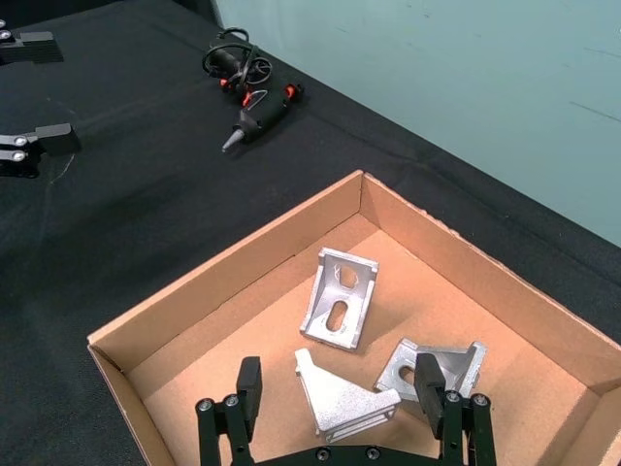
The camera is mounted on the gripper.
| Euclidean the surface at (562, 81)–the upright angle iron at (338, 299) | 450 mm |
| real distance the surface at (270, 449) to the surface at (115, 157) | 285 mm |
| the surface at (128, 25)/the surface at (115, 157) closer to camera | The surface at (115, 157) |
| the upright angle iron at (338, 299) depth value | 242 mm |
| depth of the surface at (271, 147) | 360 mm |
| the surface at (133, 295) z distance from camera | 257 mm |
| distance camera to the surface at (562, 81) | 480 mm |
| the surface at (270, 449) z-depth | 197 mm |
